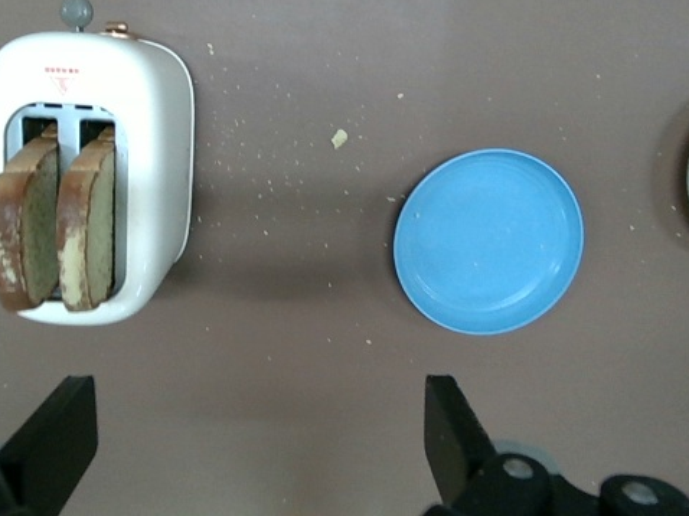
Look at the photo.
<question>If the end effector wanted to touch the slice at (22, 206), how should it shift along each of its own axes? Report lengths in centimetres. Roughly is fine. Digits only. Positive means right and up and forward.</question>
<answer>(-16, 3, 18)</answer>
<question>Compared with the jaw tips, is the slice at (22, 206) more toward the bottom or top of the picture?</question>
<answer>top</answer>
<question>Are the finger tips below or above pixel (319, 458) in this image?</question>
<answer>above</answer>
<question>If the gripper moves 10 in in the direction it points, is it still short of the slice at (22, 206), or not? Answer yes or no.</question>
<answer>no</answer>
